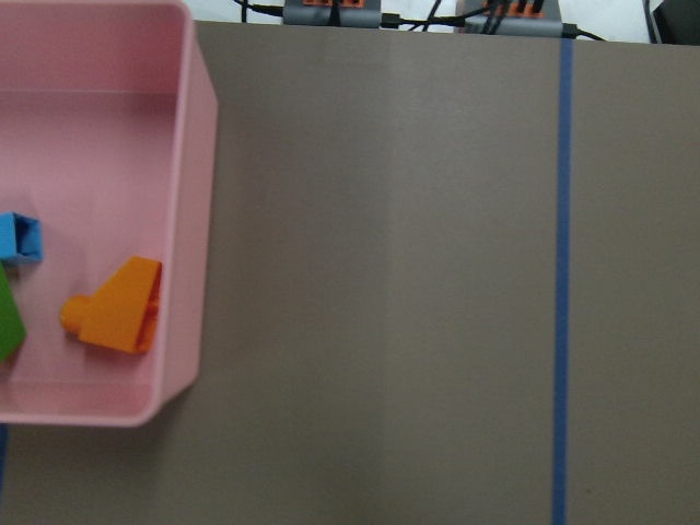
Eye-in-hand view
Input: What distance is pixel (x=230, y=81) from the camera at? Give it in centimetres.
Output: 39.4 cm.
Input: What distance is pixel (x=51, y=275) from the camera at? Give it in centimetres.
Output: 37.0 cm.
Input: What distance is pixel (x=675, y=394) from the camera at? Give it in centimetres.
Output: 36.8 cm.
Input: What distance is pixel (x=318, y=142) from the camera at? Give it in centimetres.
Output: 38.9 cm.
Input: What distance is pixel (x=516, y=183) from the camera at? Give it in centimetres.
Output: 38.7 cm.
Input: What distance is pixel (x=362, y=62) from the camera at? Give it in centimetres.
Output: 39.9 cm.
